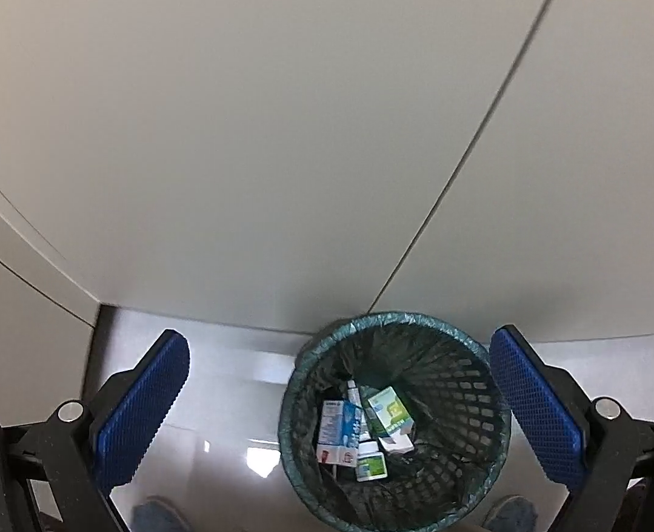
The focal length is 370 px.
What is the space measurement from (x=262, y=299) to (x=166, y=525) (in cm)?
46.6

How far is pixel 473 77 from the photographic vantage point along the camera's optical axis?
13.9cm

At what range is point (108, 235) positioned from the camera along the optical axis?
0.311 meters

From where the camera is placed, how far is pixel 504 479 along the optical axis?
0.585 meters

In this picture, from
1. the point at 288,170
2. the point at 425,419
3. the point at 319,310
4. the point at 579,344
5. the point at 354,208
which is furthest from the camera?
the point at 579,344

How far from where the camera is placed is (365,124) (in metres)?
0.174

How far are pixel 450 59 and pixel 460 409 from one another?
0.471 meters

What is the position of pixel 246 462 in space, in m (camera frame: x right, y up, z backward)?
(-0.140, -0.342, -0.572)

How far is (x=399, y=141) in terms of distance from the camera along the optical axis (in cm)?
18.3

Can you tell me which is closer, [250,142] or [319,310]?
[250,142]

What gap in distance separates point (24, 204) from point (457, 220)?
381 mm

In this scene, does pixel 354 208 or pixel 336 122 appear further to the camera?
pixel 354 208

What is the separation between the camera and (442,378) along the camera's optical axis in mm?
502

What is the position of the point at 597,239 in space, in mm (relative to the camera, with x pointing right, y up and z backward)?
(226, 17, -253)

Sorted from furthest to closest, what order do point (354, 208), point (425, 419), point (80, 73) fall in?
point (425, 419)
point (354, 208)
point (80, 73)

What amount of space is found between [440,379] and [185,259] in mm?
382

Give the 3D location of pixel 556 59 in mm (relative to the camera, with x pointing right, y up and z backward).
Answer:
(100, 87, -120)

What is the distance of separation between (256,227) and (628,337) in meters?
0.950

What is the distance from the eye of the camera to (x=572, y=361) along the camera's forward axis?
0.682 meters

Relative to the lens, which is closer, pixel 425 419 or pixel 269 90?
pixel 269 90

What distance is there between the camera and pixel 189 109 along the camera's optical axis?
169mm

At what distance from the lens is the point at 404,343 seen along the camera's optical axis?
48.5cm

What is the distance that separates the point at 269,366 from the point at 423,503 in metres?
0.352
